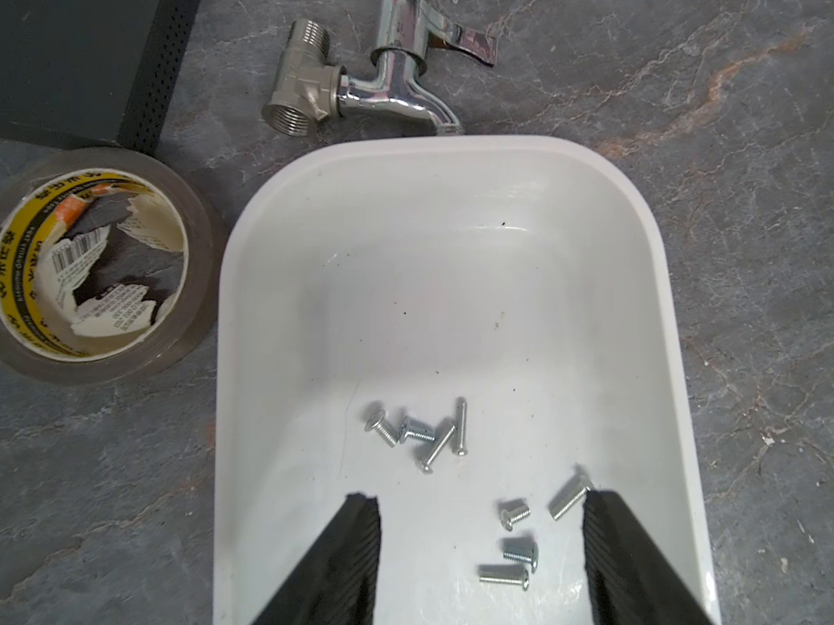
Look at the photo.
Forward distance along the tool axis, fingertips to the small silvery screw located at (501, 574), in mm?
58 mm
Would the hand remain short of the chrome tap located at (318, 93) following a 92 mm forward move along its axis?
yes
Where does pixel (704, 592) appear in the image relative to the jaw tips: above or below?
below
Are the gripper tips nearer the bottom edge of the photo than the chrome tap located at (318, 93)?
yes
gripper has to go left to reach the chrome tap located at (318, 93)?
yes
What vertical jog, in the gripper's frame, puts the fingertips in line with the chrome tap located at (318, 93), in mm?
up by 65 mm
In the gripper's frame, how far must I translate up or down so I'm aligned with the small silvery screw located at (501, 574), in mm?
down by 118 mm
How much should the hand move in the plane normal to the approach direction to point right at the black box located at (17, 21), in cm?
left by 21.0 cm / up by 9.4 cm
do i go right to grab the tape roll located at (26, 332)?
no
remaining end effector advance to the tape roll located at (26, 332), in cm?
9.4 cm
